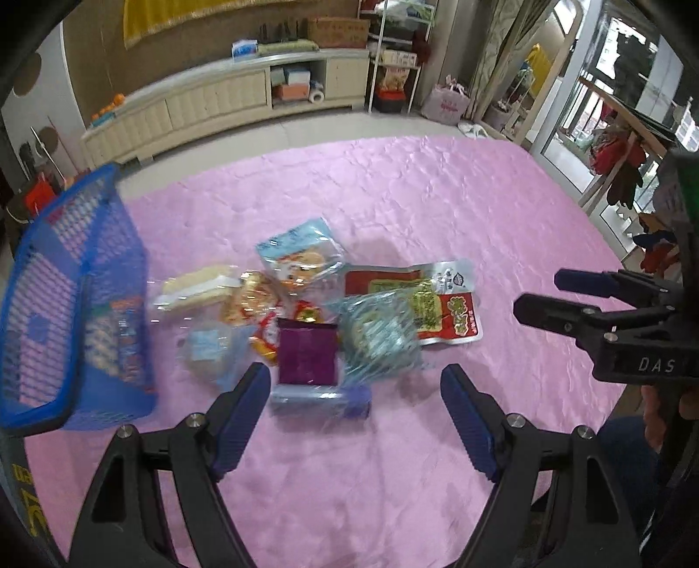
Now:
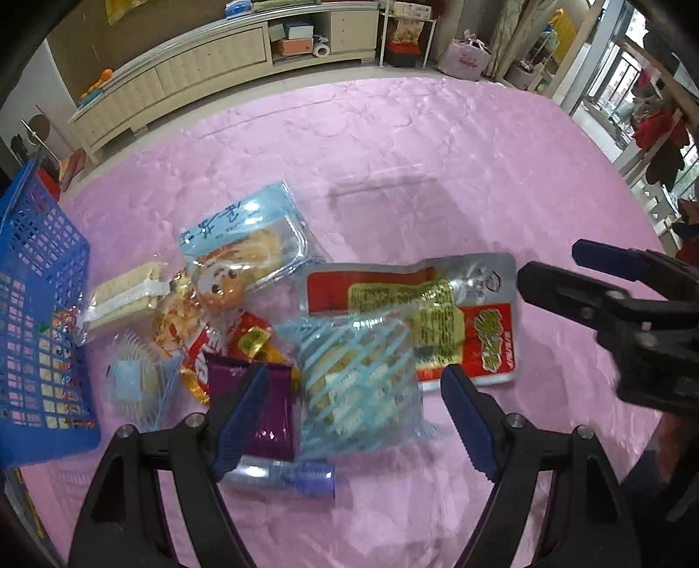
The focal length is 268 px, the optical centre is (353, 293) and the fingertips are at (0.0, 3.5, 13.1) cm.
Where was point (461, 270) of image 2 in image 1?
[437, 272]
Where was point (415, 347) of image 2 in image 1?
[412, 316]
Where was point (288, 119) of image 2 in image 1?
[312, 171]
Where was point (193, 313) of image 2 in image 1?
[262, 299]
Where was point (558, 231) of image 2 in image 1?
[508, 250]
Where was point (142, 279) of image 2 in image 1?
[215, 276]
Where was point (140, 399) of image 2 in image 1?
[217, 359]
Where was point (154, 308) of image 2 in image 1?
[229, 295]
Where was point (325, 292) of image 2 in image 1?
[355, 283]
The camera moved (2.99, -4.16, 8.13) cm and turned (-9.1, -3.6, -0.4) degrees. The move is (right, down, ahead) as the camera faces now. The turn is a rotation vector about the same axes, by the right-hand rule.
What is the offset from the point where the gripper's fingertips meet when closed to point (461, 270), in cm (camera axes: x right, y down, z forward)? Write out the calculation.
Match in image 1: (437, 272)
Lens distortion: small
With the camera's turn undone = (437, 272) rotated by (9.1, 3.6, 0.4) degrees = (459, 228)
Parallax in y = 228 - 270 = -42 px
Pixels from centre = 228 - 293 = -65 px
Depth = (focal length · move down - pixels from centre · move ahead) / parallax = (268 · (-4.16) - (-65) · 8.13) / (-42) = (-1114.88 - (-528.45)) / (-42) = -586.43 / (-42) = 14.0 cm
Right of the camera ≈ 6.0 cm
Down from the camera ≈ -1.3 cm
From the fingertips = (right, down, depth) - fingertips = (6.0, -1.3, 14.0) - (0.0, 3.5, 13.1) = (6.0, -4.8, 0.9) cm
Would closing now pinch that exact spot? no
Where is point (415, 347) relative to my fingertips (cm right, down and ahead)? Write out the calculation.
Match in image 1: (412, 316)
Lens distortion: small
With the camera's turn undone = (412, 316) rotated by (9.1, 3.6, 0.4) degrees = (430, 274)
Parallax in y = 274 - 347 = -73 px
Pixels from centre = 274 - 293 = -19 px
Depth = (focal length · move down - pixels from centre · move ahead) / parallax = (268 · (-4.16) - (-19) · 8.13) / (-73) = (-1114.88 - (-154.47)) / (-73) = -960.41 / (-73) = 13.2 cm
Right of the camera = (x - centre x) · depth / focal length = (415 - 353) · 13.2 / 268 = 3.1 cm
Down from the camera = (y - centre y) · depth / focal length = (347 - 293) · 13.2 / 268 = 2.7 cm
From the fingertips = (right, down, depth) - fingertips = (3.1, 2.7, 13.2) - (0.0, 3.5, 13.1) = (3.1, -0.8, 0.1) cm
Would closing now pinch that exact spot? maybe
